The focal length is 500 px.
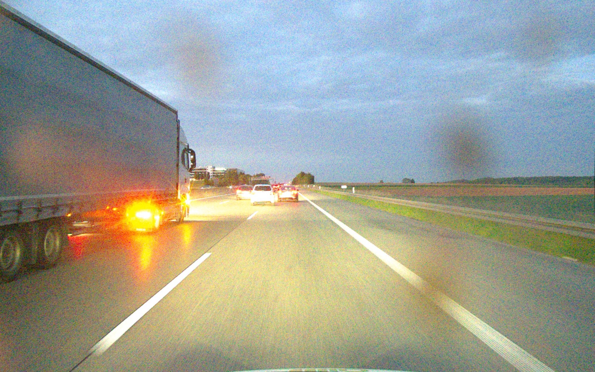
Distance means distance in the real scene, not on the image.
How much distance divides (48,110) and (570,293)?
878 cm

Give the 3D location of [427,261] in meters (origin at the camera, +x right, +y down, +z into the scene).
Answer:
(2.50, 1.51, 10.03)

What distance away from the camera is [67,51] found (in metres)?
9.27

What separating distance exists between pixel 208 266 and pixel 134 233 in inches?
214

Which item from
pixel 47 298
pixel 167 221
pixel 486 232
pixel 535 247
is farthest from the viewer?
pixel 167 221

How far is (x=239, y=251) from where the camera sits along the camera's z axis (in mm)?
11212

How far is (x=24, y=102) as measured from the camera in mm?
7838

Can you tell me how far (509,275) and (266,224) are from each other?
458 inches

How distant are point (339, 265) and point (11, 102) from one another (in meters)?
6.04

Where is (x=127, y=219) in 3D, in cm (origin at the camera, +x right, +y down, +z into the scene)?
(-475, 95, 1363)

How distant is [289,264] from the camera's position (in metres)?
9.68

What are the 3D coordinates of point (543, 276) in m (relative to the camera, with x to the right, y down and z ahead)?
(4.13, 1.53, 8.57)

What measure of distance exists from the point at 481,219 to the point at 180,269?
480 inches

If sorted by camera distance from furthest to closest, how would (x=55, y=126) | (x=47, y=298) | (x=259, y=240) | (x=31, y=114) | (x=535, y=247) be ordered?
(x=259, y=240) > (x=535, y=247) > (x=55, y=126) > (x=31, y=114) > (x=47, y=298)

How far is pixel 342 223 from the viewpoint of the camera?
19.9 meters

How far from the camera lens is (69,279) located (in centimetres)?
799

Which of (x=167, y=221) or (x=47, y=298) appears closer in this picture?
(x=47, y=298)

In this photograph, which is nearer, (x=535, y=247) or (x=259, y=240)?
(x=535, y=247)

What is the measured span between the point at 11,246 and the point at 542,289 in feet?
26.5

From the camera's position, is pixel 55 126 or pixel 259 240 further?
pixel 259 240

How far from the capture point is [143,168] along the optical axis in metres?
14.0

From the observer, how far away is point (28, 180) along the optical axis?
26.1 feet

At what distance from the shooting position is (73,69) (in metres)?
9.53
